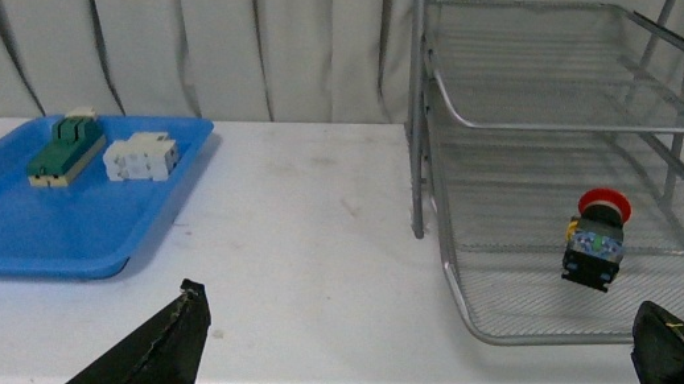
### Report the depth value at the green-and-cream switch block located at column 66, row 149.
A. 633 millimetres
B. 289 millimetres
A

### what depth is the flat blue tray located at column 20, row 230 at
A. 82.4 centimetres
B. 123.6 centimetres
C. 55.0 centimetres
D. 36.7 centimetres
C

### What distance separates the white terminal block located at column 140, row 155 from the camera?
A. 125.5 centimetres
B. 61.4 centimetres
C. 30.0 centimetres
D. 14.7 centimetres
B

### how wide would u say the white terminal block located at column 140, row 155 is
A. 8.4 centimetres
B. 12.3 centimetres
A

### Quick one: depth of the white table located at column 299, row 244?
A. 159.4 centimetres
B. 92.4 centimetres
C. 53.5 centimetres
C

